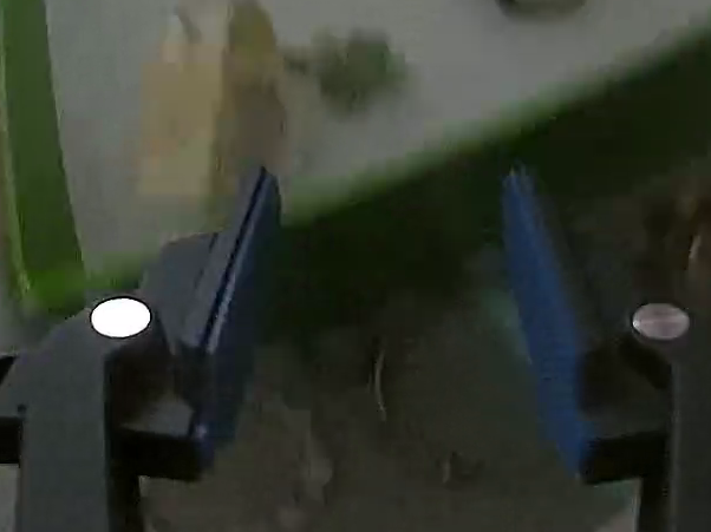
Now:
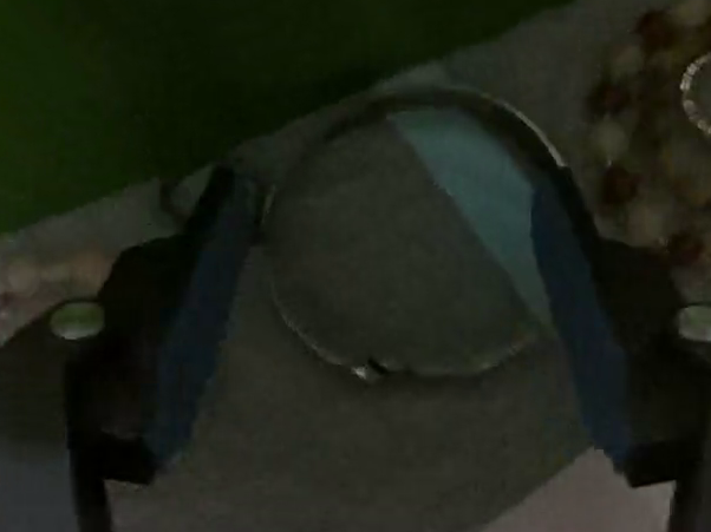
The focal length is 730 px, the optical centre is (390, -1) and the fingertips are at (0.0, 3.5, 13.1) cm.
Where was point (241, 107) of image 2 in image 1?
[362, 290]
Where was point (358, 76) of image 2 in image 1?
[445, 256]
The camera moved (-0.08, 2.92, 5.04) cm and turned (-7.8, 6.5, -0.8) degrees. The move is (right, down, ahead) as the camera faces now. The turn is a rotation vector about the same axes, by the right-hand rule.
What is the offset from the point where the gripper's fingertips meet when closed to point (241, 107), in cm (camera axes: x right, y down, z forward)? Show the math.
Same point in image 1: (362, 290)
Lens distortion: too large to triangulate
Depth ~ 13.0 cm
Right of the camera = (x - centre x) * depth / focal length = (241 - 390) * 13.0 / 730 = -2.7 cm
Down from the camera = (y - centre y) * depth / focal length = (107 - (-1)) * 13.0 / 730 = 1.9 cm
From the fingertips = (right, down, depth) - fingertips = (-2.7, 1.9, 13.0) - (0.0, 3.5, 13.1) = (-2.7, -1.6, -0.1) cm
Between the fingers? maybe
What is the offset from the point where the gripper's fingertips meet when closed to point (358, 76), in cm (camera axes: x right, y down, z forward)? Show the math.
Same point in image 1: (445, 256)
Lens distortion: too large to triangulate
Depth ~ 14.2 cm
Right of the camera = (x - centre x) * depth / focal length = (358 - 390) * 14.2 / 730 = -0.6 cm
Down from the camera = (y - centre y) * depth / focal length = (76 - (-1)) * 14.2 / 730 = 1.5 cm
From the fingertips = (right, down, depth) - fingertips = (-0.6, 1.5, 14.2) - (0.0, 3.5, 13.1) = (-0.6, -2.0, 1.1) cm
Between the fingers? no
